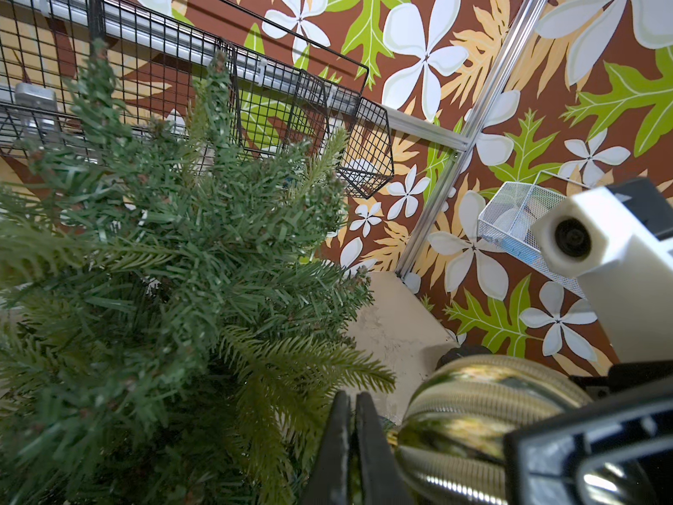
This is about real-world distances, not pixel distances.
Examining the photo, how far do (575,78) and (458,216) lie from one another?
0.349 metres

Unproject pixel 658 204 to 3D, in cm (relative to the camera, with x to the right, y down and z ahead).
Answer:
(14.0, -1.9, 11.4)

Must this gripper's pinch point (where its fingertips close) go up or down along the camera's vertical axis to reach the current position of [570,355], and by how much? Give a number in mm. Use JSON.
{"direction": "down", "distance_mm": 144}

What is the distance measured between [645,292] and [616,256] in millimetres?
17

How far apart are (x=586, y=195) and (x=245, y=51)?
0.409 meters

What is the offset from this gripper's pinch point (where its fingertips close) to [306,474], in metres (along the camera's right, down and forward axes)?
(-0.017, 0.028, 0.011)

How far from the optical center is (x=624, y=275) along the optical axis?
0.115 m

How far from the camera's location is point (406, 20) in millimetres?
475

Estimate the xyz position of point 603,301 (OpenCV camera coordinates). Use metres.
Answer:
(0.126, 0.022, 0.126)

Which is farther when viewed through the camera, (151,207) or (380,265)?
(380,265)

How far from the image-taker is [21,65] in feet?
1.038

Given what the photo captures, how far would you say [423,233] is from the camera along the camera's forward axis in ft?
2.684

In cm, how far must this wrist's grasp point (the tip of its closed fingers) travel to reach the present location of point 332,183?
10.5

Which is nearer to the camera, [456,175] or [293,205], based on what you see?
[293,205]

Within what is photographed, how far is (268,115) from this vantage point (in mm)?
450

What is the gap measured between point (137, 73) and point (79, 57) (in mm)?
52

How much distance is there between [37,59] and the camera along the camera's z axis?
0.318 metres

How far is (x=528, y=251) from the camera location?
514 mm

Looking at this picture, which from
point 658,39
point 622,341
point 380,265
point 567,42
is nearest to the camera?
point 622,341

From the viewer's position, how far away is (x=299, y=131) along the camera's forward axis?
488 mm

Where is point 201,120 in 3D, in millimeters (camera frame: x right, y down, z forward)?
(-68, -63, 147)

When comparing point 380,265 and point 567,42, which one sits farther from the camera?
point 380,265

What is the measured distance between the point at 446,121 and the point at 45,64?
26.52 inches

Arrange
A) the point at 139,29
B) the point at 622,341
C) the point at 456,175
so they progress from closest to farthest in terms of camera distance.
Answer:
the point at 622,341 → the point at 139,29 → the point at 456,175

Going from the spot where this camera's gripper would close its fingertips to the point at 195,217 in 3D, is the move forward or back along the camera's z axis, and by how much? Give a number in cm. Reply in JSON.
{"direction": "forward", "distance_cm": 4.0}

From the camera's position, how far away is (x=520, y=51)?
59.9cm

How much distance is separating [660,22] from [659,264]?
62.4cm
